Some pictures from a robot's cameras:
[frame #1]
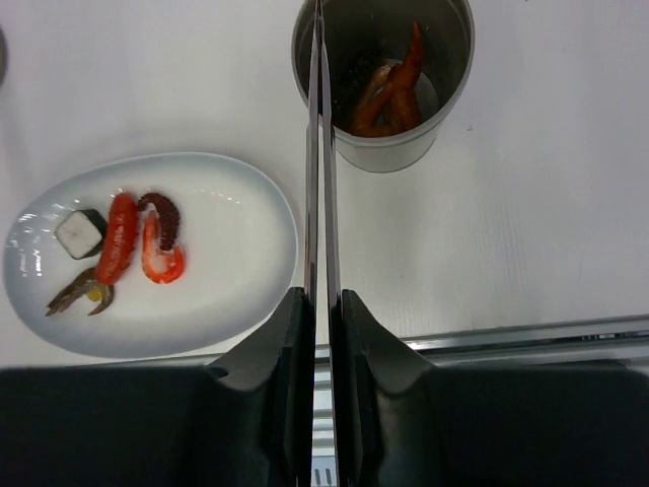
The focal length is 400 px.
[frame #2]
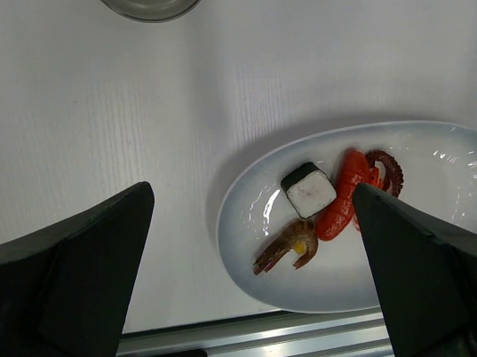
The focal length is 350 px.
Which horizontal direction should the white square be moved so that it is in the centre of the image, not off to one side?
Left.
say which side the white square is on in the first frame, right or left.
Left.
